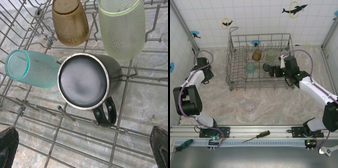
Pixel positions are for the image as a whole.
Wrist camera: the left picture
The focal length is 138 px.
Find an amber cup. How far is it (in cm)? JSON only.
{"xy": [70, 21], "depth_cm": 24.2}
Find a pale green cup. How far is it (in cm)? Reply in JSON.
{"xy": [121, 26], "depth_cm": 19.2}
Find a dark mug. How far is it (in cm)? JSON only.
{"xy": [86, 80], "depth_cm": 18.5}
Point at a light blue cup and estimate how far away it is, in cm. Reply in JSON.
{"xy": [34, 68], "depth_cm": 23.7}
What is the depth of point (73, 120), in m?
0.26
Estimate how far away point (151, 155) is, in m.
0.23
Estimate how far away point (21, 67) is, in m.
0.23
